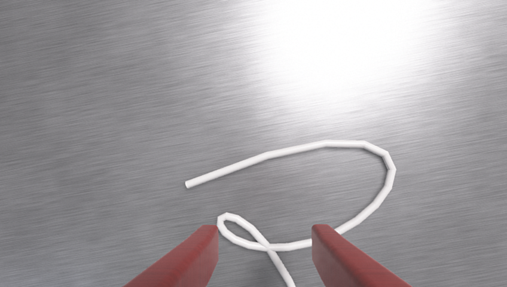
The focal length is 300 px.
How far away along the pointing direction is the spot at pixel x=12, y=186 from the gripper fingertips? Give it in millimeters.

Something like 74 mm.

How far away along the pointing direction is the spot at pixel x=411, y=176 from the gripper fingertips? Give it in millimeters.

Something like 74 mm.

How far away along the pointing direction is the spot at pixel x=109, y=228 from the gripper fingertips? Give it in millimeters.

Something like 75 mm.

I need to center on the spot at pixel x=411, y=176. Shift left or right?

Going by the photo, right.

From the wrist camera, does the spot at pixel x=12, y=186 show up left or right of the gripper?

For the spot at pixel x=12, y=186, it's left.

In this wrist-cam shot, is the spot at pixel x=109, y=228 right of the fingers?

nope

